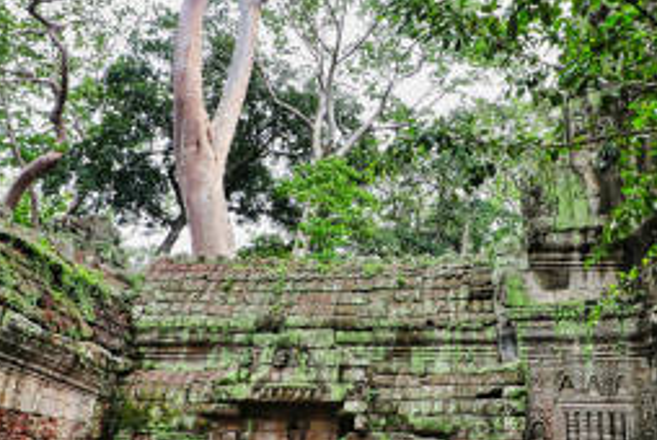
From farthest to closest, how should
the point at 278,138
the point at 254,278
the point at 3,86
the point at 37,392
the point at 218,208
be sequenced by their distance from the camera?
the point at 278,138, the point at 3,86, the point at 218,208, the point at 254,278, the point at 37,392

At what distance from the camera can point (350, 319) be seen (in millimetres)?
10381

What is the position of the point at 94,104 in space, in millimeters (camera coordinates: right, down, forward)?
(-7216, -3667, 23808)

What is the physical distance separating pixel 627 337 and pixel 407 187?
16417 millimetres

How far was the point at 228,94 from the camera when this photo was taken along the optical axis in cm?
1789

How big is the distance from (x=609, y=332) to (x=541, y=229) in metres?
1.80

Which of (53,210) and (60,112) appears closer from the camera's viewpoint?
(60,112)

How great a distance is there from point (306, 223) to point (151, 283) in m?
7.50

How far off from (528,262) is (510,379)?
191cm

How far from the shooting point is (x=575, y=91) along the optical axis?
4.32 m

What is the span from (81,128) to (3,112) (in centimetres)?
281

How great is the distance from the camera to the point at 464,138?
4.86 meters

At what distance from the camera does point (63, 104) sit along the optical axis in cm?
1844

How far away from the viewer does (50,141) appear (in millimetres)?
20585

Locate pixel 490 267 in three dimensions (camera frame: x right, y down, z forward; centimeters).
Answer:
(259, 76, 1083)

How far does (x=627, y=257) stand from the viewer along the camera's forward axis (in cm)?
970

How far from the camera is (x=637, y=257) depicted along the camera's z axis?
9490 mm

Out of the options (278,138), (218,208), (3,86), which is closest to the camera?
(218,208)

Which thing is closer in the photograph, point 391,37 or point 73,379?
point 73,379

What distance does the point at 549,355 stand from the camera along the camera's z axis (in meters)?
9.39

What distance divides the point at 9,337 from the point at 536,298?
6530 millimetres

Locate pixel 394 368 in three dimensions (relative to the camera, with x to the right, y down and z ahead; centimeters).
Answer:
(96, 206, 973)

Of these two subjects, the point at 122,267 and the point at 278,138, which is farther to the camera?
the point at 278,138
